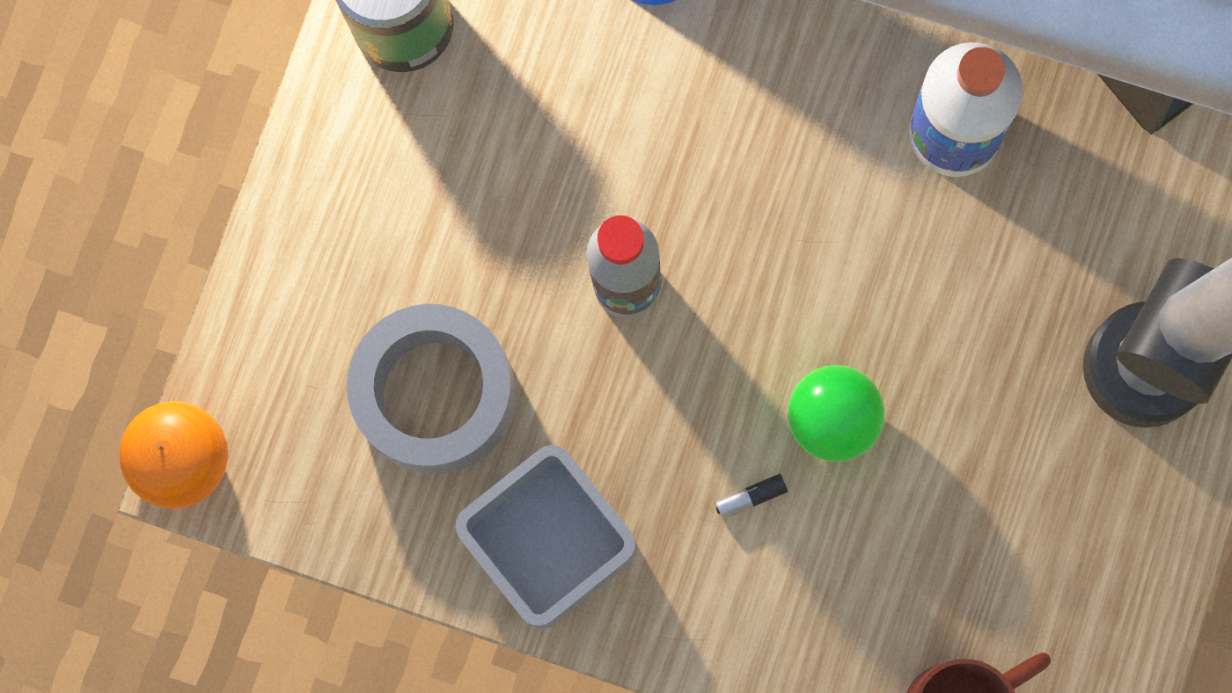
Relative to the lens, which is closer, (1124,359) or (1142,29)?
(1142,29)

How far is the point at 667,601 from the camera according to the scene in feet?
4.978

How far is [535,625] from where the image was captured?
1483 millimetres

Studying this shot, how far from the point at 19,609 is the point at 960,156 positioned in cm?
118.4

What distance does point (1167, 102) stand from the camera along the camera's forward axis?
1.442 m

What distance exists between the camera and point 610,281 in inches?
56.97

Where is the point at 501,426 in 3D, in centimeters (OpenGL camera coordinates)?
(-8.0, -5.5, -150.9)

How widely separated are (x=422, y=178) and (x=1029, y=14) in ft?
2.340

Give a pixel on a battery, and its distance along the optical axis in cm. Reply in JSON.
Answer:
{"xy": [751, 496], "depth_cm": 151.4}

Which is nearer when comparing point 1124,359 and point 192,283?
point 1124,359

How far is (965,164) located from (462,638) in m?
0.896

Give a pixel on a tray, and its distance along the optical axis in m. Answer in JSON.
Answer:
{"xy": [546, 536], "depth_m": 1.526}

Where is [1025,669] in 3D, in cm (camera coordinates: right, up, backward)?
(27.0, -21.3, -143.2)

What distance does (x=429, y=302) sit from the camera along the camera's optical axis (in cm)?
156.2

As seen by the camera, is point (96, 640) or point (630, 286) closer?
point (630, 286)

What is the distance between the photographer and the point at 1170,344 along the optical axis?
1.357 m

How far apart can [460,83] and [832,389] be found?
360mm

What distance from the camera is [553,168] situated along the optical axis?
157.6 centimetres

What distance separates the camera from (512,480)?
149.4 centimetres
